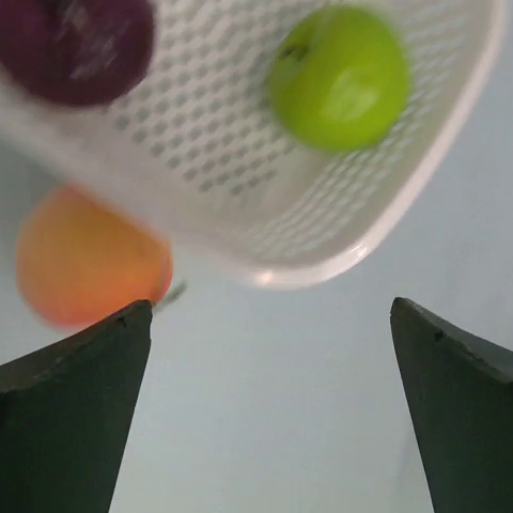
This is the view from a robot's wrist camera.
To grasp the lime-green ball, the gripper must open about 7.3 cm.
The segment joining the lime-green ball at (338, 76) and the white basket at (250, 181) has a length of 8.7 cm.
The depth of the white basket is 26.4 cm.
